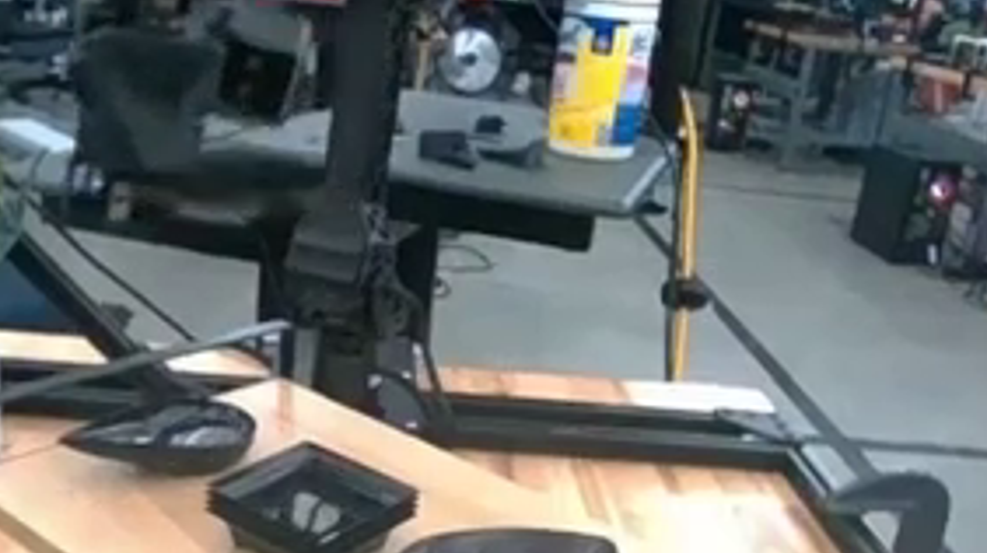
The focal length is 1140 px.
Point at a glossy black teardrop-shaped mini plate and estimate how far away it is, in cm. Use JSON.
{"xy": [183, 439], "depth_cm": 50.6}
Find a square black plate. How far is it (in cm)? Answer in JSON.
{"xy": [306, 509], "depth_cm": 45.8}
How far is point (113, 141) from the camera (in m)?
0.538
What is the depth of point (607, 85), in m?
1.295
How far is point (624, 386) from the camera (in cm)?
104.3
